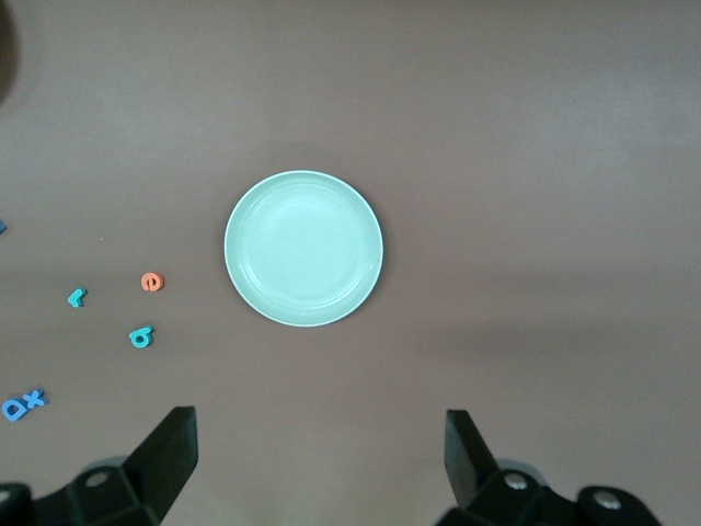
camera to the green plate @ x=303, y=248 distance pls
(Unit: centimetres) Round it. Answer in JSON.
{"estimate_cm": 55}
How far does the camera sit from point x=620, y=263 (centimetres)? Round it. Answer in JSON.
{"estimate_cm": 55}
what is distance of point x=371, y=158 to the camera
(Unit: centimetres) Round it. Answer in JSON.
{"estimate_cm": 53}
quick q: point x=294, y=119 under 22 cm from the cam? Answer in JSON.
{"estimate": false}
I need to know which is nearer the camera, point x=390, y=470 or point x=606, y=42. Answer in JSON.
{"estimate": "point x=606, y=42"}
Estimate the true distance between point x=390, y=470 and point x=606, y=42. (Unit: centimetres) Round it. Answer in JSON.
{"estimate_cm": 63}
